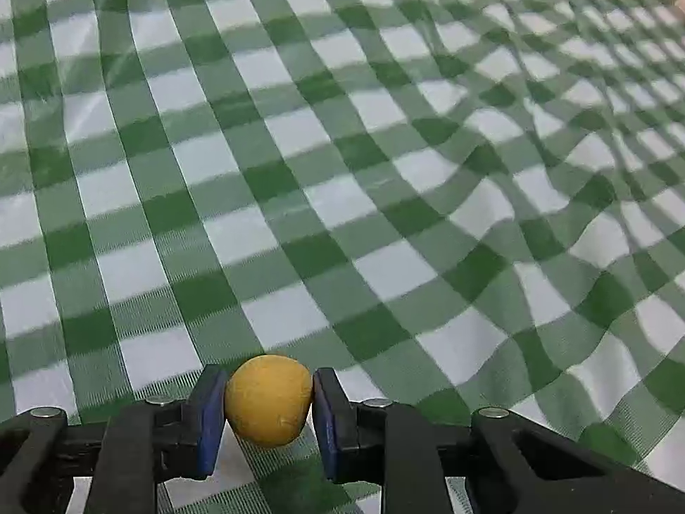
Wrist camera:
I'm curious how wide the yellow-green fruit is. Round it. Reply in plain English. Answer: 2 cm wide.
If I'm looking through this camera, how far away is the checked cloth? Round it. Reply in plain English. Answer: That's 32 cm.
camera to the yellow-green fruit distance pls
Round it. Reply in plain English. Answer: Close to 13 cm.
